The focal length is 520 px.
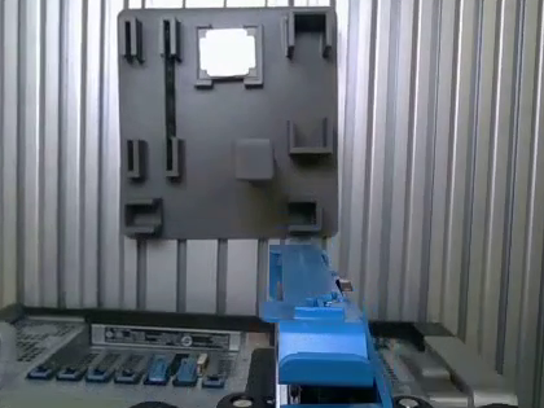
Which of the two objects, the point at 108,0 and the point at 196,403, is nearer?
the point at 196,403

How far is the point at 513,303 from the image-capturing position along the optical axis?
49.8 centimetres

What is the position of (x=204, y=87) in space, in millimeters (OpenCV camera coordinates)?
(-63, -108, 480)

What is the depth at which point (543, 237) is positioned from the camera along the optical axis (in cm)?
49.7

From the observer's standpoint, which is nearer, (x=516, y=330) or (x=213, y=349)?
(x=213, y=349)

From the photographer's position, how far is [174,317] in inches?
18.78

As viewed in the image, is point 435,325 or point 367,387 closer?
point 367,387

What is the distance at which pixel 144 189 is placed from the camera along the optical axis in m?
0.48

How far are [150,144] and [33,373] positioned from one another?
0.23 meters

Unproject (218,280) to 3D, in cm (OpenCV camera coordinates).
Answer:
(-5.2, 7.4, 49.6)

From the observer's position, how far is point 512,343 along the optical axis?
19.66 inches

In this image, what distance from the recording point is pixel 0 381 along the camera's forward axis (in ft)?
1.11

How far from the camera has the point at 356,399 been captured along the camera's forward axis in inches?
4.54

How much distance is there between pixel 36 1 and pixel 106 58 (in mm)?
86

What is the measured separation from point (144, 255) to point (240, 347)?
12.8 centimetres

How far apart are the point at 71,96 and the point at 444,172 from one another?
365 mm

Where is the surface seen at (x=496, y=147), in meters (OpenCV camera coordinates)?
(0.216, -0.055, 0.495)

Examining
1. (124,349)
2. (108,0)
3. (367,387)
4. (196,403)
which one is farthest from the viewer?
(108,0)

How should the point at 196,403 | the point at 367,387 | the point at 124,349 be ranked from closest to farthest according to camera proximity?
1. the point at 367,387
2. the point at 196,403
3. the point at 124,349

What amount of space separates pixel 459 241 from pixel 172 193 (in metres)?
0.28

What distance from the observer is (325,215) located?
489 millimetres

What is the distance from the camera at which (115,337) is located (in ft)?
1.56

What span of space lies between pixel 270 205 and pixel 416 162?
14.6 cm
